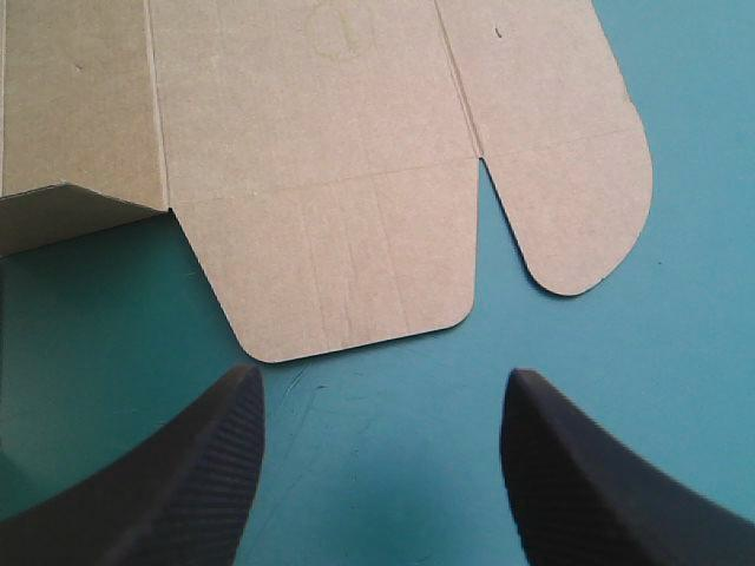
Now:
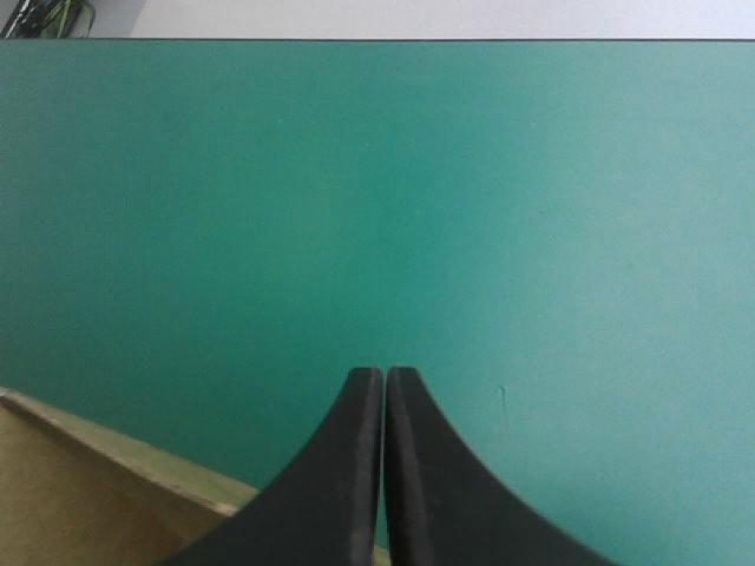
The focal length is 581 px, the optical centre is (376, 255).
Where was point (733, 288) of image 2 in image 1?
out of view
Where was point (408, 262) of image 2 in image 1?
out of view
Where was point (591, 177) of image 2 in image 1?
out of view
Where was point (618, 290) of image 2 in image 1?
out of view
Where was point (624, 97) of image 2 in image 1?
out of view
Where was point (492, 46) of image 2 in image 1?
out of view
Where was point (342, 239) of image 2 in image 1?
out of view
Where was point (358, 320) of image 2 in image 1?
out of view
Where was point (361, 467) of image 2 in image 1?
on the gripper
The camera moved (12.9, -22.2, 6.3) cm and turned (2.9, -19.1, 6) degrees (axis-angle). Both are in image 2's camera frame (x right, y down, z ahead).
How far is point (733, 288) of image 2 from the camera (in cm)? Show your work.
In image 1: out of view, so can't triangulate
Depth by eye ≈ 27.0 cm
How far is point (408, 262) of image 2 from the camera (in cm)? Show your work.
In image 1: out of view, so can't triangulate
Depth by eye ≈ 33.8 cm
